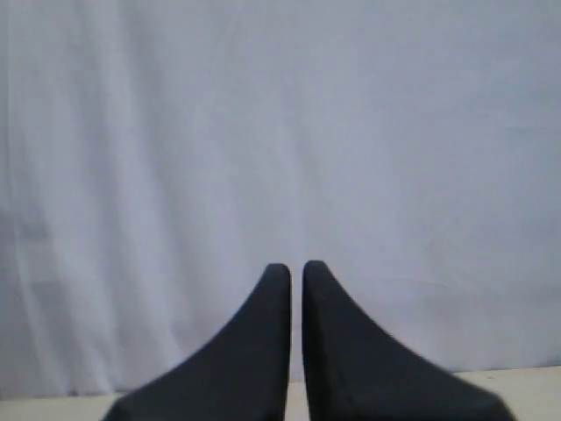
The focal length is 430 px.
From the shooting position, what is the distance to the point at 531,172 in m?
0.614

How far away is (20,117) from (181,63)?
290 mm

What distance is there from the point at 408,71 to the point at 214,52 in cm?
28.7

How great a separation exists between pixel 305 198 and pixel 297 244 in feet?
0.247

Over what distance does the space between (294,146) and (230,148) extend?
0.334 feet

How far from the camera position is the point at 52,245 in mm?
763

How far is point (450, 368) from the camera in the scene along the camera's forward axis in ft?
2.211

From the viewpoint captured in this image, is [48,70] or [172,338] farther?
[172,338]

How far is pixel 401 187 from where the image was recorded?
64.7 cm

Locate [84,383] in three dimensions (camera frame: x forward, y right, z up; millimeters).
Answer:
(798, -356, -349)

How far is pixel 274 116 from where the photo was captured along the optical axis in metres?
0.660

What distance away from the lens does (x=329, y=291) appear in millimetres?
97

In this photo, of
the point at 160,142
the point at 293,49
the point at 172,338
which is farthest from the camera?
the point at 172,338

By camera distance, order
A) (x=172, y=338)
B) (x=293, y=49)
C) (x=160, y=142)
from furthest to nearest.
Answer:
(x=172, y=338)
(x=160, y=142)
(x=293, y=49)

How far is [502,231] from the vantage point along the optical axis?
24.87 inches

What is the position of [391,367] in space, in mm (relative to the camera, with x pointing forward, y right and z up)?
(65, 17, -26)

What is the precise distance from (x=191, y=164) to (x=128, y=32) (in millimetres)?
222

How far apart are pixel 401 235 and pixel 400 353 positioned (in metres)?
0.611

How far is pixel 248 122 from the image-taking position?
0.668 metres

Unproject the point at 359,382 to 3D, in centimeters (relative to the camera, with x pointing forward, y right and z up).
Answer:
(6.0, 1.1, -2.6)

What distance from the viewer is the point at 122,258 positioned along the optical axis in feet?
2.449

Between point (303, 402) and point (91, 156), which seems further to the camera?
point (91, 156)
